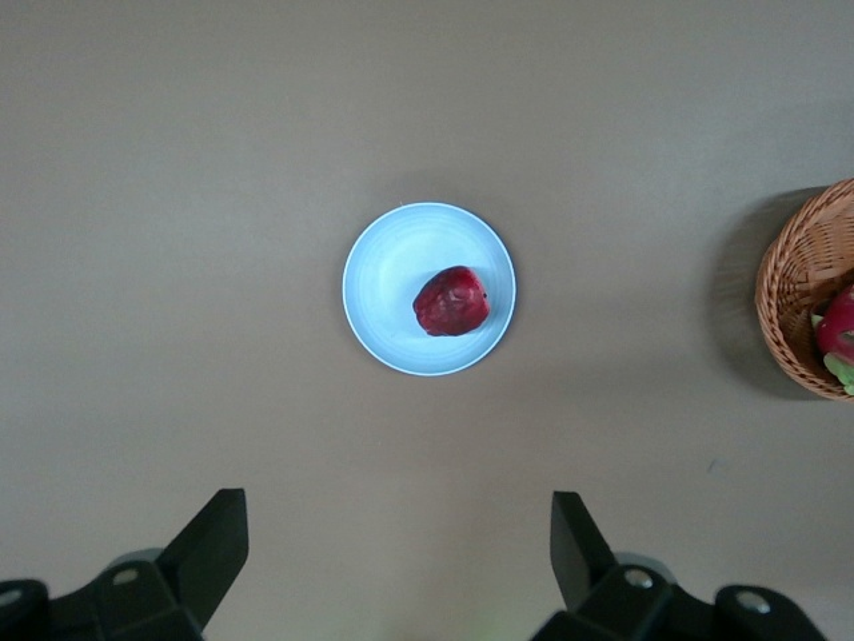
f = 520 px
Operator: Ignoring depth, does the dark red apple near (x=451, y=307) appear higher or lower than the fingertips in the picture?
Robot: Higher.
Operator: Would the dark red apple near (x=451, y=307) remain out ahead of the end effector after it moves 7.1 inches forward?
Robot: Yes.
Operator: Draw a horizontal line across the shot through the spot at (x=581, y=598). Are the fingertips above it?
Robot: Yes.
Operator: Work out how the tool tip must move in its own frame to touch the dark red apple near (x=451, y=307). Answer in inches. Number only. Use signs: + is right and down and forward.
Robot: +1.2, -1.9, +15.9
